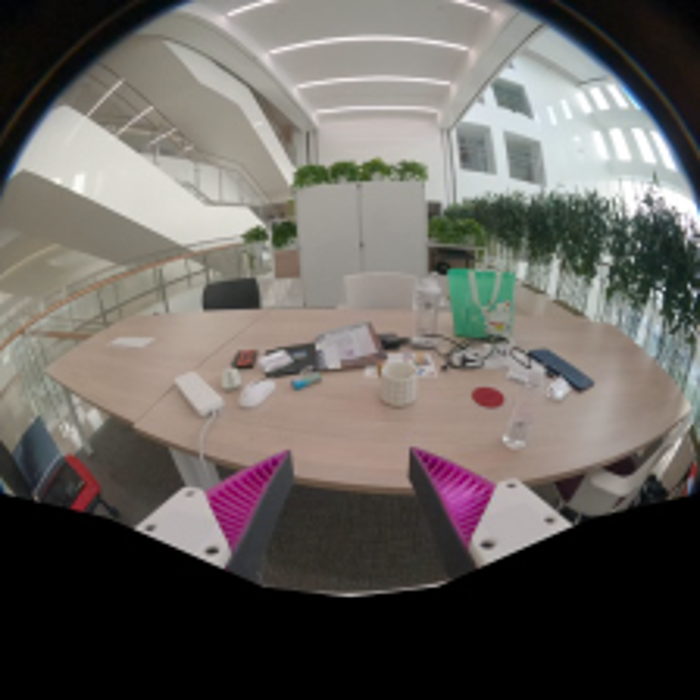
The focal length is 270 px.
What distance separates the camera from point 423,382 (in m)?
0.70

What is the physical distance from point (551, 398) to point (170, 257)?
15.085 feet

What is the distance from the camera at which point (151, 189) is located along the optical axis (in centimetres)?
239.6

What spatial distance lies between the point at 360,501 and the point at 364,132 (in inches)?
293.35

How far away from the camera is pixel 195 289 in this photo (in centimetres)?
433.7

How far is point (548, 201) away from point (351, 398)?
344.8 cm

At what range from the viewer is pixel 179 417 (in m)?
0.58

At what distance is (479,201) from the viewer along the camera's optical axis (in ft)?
12.63

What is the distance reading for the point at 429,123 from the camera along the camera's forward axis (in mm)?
4835

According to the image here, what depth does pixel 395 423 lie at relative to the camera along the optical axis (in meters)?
0.56

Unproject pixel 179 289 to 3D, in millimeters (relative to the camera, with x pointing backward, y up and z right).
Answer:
(-3945, 1023, -2963)

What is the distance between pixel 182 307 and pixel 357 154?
543.0cm

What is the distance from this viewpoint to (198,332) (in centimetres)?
115.4

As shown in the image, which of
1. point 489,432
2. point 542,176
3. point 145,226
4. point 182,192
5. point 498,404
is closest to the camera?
point 489,432

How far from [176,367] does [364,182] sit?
275.8 centimetres

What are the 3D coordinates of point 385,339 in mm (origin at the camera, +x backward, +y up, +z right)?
(-905, 31, 114)

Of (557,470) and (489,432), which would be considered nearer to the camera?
(557,470)

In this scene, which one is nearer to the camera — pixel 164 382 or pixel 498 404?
pixel 498 404

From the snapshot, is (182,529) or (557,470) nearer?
(182,529)

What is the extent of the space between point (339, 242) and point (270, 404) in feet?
8.88

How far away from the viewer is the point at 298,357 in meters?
0.84

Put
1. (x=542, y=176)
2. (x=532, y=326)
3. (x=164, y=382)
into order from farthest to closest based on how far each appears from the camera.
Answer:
(x=542, y=176), (x=532, y=326), (x=164, y=382)

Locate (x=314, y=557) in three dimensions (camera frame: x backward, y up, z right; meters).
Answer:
(-1.020, -1.015, -0.183)
